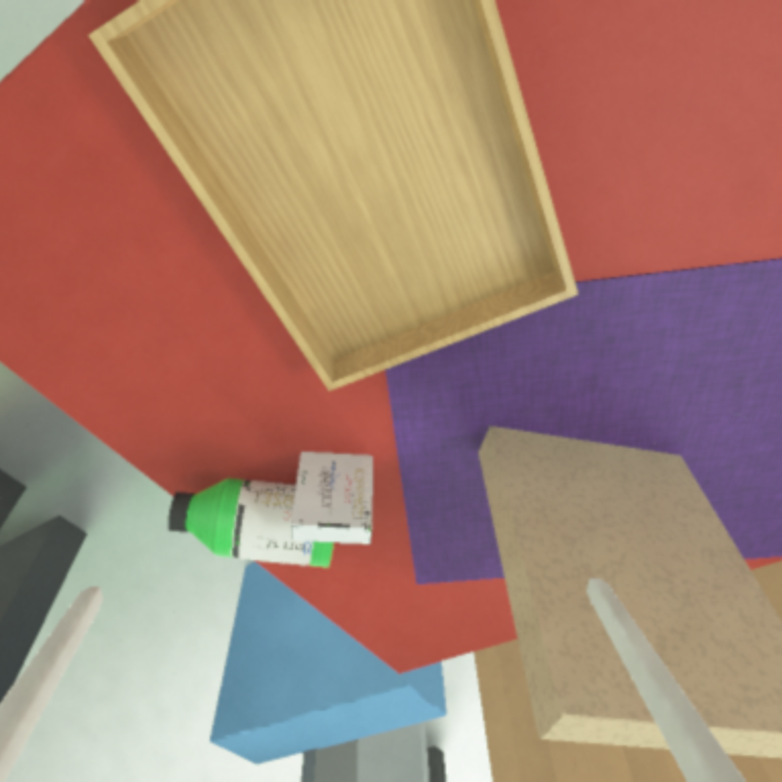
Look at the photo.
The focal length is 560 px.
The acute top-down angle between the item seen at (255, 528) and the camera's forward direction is 77 degrees.
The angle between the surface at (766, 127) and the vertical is 90 degrees.
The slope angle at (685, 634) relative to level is 90 degrees.
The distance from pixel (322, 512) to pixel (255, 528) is 6 centimetres.
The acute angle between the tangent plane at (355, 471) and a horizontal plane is 90 degrees.
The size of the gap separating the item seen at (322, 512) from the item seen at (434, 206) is 8 centimetres.
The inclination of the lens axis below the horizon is 52 degrees.
